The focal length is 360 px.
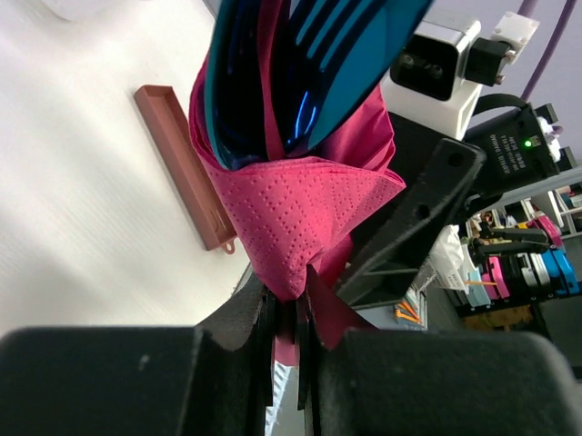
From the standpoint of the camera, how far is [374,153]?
11.8cm

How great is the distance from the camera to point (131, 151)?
0.38m

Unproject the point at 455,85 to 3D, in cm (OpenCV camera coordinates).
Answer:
(9.3, -7.6, 20.1)

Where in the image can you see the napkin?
(300,212)

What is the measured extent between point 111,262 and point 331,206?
0.28 m

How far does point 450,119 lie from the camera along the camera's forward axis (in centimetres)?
21.1

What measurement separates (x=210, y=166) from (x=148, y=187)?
0.33 meters

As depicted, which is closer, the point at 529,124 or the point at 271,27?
the point at 271,27

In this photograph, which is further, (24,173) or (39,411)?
(24,173)

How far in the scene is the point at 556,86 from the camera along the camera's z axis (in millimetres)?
612

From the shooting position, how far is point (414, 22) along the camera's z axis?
0.252ft

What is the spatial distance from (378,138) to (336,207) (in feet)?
0.10

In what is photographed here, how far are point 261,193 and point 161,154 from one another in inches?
14.26

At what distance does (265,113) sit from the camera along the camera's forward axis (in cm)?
8.6

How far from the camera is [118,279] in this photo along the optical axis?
32.1 cm

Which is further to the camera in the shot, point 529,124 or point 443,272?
point 443,272

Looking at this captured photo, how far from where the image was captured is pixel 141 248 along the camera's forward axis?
350 millimetres

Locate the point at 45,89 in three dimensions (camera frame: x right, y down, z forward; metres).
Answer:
(-0.225, -0.119, 0.322)
